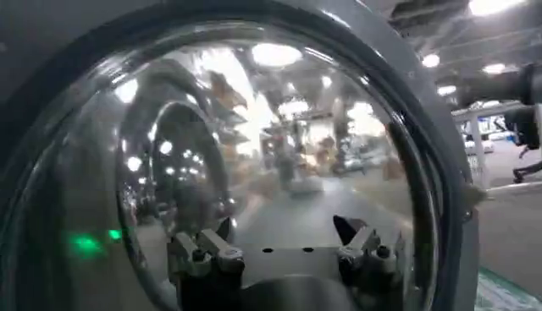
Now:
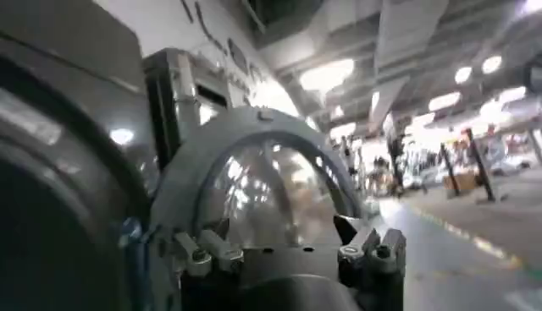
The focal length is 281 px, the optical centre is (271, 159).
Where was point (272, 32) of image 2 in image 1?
out of view
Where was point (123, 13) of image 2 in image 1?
out of view
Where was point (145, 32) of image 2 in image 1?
out of view
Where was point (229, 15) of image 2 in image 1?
out of view
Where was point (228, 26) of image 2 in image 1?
out of view
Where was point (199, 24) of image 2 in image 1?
out of view
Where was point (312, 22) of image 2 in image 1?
out of view
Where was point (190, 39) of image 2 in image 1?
out of view
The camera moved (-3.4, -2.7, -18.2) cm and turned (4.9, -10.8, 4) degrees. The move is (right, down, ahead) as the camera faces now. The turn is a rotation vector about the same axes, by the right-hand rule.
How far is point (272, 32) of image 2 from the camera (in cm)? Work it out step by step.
Same point in image 1: out of view, so can't triangulate
Depth by eye: about 548.8 cm
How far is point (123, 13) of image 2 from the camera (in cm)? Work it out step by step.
Same point in image 1: out of view, so can't triangulate
Depth by eye: about 185.6 cm
